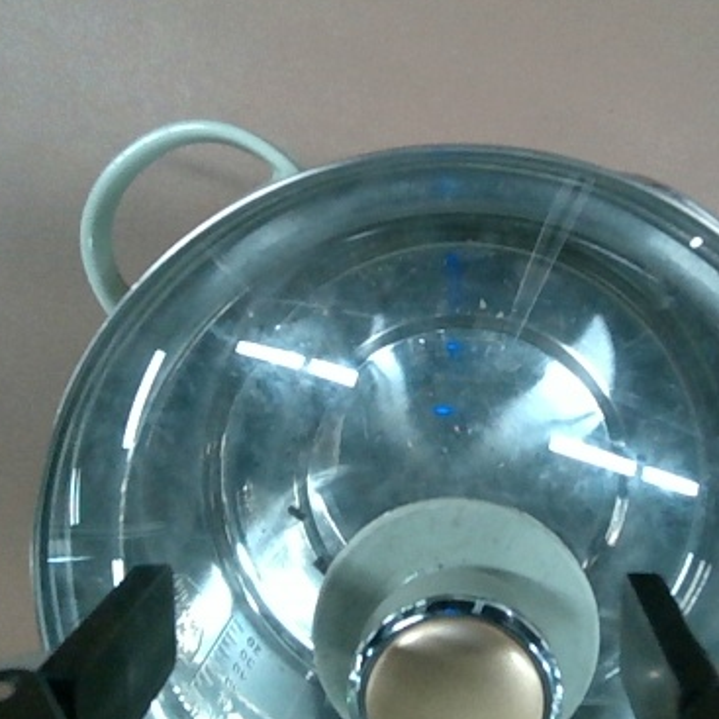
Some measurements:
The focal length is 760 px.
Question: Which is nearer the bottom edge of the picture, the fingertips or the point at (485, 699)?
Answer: The point at (485, 699) is nearer the bottom of the picture than the fingertips.

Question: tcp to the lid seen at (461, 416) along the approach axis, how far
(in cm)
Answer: Estimated 14.3 centimetres.

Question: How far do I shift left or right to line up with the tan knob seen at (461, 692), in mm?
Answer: 13 millimetres to the right to line up with the tan knob seen at (461, 692).

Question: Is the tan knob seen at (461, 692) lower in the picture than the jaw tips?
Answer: Yes.

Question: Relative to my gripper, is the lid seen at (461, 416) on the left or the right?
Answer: Right.

